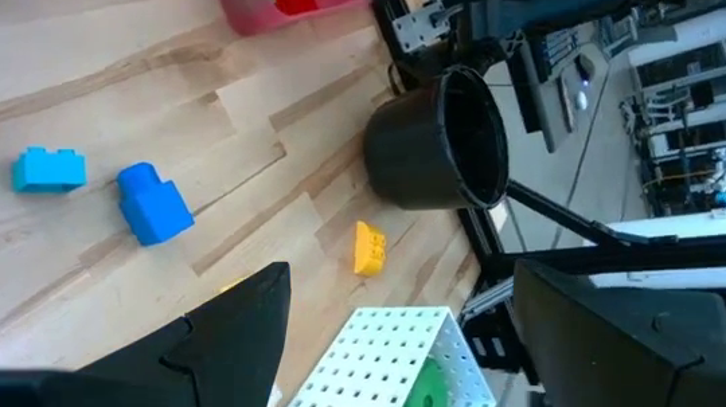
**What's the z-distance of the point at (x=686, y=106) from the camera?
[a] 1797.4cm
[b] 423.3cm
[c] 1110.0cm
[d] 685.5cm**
[b]

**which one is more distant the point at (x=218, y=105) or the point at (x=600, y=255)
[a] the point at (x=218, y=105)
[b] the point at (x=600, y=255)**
[b]

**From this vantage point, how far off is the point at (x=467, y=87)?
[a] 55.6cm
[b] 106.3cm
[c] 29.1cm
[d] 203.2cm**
[a]

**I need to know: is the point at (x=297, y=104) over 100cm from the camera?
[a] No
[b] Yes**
[a]

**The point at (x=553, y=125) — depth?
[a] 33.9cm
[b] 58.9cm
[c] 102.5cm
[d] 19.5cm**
[c]

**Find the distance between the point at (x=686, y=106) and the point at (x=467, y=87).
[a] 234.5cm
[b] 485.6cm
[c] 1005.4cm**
[b]

